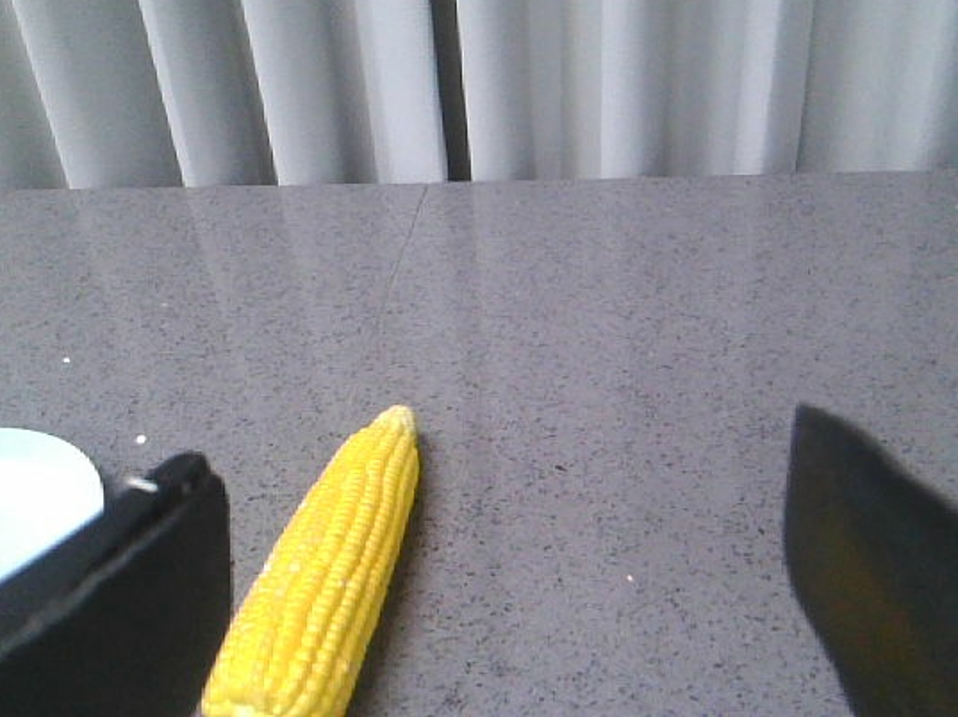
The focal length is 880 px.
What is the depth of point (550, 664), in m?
0.35
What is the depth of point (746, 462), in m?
0.45
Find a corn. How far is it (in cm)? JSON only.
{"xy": [293, 650], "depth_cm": 31.3}
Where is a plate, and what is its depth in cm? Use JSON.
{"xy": [11, 489], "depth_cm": 45.6}
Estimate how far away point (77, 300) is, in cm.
63.4
